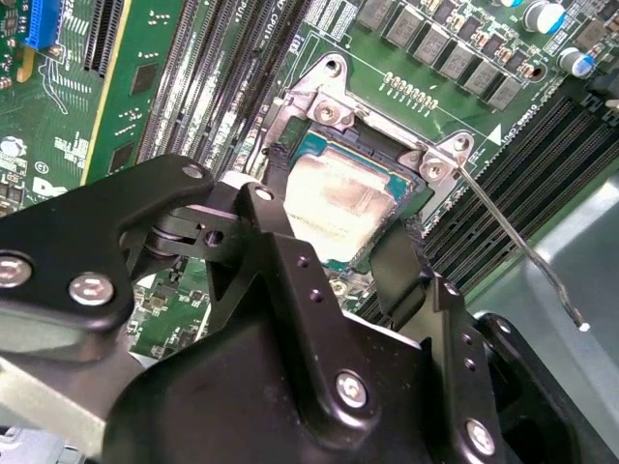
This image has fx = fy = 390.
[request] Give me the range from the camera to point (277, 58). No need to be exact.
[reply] 125 mm
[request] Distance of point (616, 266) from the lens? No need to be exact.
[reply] 141 mm
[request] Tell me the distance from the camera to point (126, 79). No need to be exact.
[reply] 106 mm
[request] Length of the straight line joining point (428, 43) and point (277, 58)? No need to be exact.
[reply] 48 mm
